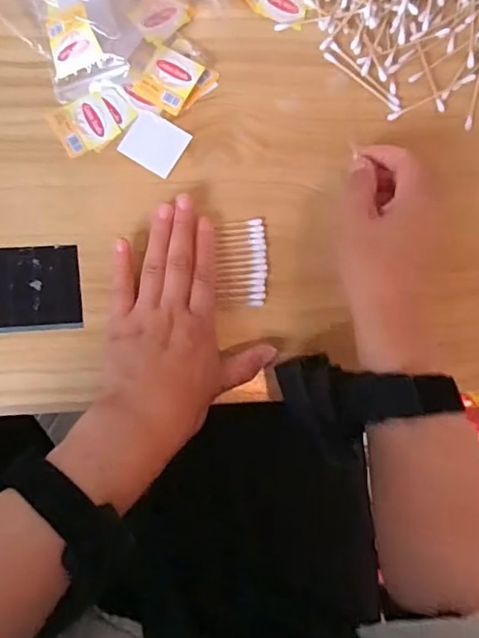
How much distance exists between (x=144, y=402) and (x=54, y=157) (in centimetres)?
18.3

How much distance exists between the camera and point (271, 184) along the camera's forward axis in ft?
1.260

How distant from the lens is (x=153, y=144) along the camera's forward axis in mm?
366

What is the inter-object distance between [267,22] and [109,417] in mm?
304

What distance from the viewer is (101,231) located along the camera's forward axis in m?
0.369

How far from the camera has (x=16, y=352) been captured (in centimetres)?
36.5

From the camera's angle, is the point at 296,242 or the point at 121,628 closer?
the point at 121,628

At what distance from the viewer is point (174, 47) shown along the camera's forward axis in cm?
36.0

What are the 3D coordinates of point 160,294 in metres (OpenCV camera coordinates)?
(-0.056, -0.020, 0.362)

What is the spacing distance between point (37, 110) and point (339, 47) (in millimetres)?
234

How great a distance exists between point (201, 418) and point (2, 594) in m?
0.140

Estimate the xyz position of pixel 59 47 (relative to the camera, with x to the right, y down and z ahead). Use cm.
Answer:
(-12.9, -19.6, 33.1)

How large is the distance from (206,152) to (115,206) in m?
0.079

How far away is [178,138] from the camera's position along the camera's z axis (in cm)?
36.8

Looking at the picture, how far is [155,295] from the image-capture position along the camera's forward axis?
0.361m

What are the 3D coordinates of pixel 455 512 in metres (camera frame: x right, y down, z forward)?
(0.103, 0.090, 0.311)

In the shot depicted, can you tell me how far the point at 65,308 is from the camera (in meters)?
0.371

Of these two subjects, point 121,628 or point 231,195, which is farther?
point 231,195

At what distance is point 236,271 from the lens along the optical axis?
1.269 ft

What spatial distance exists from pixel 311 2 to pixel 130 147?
0.177m
